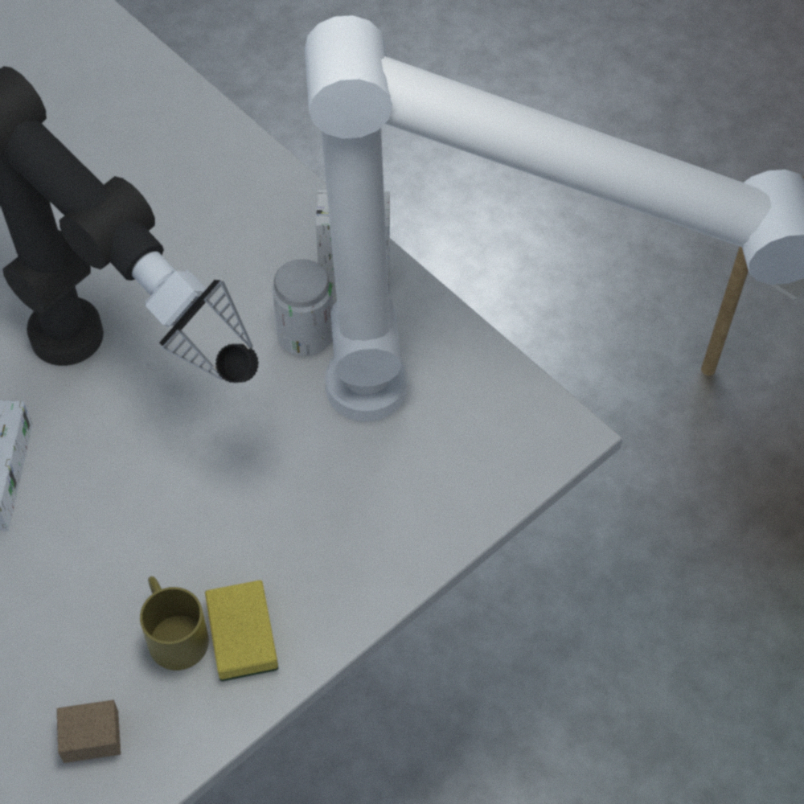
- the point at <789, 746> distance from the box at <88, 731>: 1.25 m
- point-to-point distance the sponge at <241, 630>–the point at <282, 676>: 0.08 m
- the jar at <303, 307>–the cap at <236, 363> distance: 0.26 m
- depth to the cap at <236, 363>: 1.74 m
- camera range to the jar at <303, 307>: 1.98 m
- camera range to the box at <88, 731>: 1.72 m
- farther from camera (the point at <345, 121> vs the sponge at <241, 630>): the sponge at <241, 630>
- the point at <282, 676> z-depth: 1.80 m
